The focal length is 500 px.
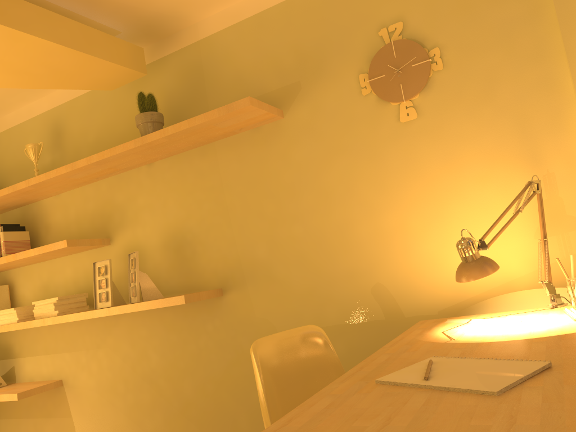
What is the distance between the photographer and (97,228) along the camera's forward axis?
302 cm

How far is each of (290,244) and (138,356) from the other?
1185 millimetres

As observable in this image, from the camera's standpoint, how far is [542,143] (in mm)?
1893

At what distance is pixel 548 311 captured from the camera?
1677 mm

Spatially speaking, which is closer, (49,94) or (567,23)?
(567,23)

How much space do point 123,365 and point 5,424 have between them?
1.24 metres

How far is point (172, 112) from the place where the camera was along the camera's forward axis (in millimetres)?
2760

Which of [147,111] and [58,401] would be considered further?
[58,401]

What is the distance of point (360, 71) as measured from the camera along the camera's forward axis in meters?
2.24

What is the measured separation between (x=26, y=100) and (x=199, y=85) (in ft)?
4.59

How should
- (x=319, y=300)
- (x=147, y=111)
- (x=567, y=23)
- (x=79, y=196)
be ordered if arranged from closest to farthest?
(x=567, y=23)
(x=319, y=300)
(x=147, y=111)
(x=79, y=196)

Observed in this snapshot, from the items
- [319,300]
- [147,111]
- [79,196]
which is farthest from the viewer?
[79,196]

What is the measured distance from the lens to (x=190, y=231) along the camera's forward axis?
2.69m

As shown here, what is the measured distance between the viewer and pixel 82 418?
306 cm

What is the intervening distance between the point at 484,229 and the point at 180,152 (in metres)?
1.60

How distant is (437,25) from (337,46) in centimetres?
45

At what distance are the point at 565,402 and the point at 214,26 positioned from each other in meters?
2.40

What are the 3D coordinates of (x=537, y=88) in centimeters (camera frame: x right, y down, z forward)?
(95, -49, 190)

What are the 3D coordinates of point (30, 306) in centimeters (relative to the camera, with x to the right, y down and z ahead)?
(-157, 55, 303)

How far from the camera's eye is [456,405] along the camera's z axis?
34.4 inches

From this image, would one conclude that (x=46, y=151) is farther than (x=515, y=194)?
Yes

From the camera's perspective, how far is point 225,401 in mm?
2560

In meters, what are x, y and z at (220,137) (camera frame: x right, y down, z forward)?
(-0.35, -0.40, 2.56)
